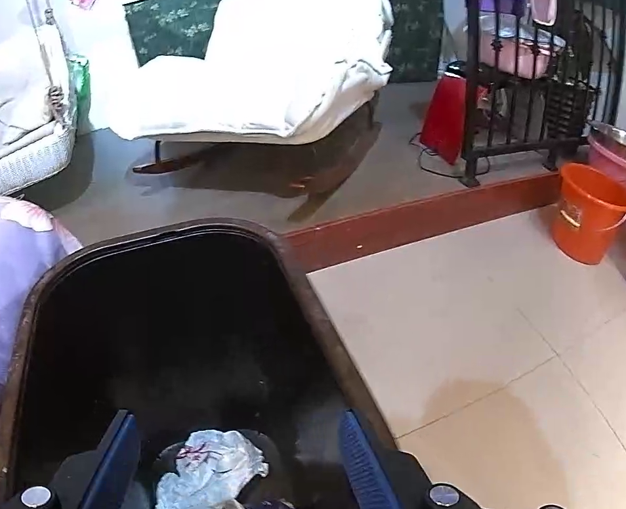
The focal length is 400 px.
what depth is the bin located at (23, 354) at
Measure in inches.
Close to 8.3 inches.
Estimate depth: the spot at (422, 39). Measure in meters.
Close to 2.319 meters.
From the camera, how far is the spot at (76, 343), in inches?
The spot at (76, 343) sits about 11.8 inches away.
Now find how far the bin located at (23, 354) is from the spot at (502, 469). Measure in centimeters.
Roughly 86.4 centimeters in a straight line.
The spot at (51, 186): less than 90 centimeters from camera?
No.
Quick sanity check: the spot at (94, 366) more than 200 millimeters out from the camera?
Yes.
